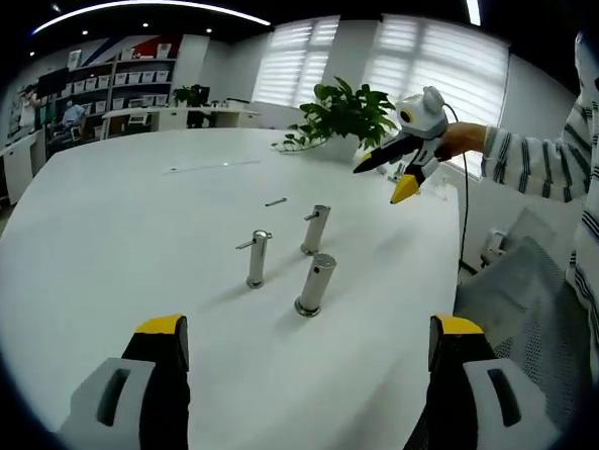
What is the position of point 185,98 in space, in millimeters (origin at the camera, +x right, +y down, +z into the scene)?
(-1695, -1858, 2426)

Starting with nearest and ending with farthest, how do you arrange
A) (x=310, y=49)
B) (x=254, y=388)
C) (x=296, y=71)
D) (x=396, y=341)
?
1. (x=254, y=388)
2. (x=396, y=341)
3. (x=310, y=49)
4. (x=296, y=71)

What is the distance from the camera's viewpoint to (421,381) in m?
0.14

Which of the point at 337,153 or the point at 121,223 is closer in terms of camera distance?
the point at 121,223

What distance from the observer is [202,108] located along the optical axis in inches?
101.77

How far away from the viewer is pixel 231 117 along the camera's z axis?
2.93 metres

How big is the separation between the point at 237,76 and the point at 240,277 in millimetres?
5047

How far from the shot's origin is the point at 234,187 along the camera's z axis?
0.41 meters

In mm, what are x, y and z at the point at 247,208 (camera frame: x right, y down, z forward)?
(-86, -27, 350)

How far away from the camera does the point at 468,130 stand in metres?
0.24

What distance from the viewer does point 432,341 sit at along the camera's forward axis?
85mm

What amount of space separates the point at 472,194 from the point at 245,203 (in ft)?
7.67

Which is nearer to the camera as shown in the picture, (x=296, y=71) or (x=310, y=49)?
(x=310, y=49)

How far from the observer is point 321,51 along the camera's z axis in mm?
2407

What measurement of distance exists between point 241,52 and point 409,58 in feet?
12.35

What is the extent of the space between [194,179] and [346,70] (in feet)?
9.23

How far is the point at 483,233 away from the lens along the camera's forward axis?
1.66 m
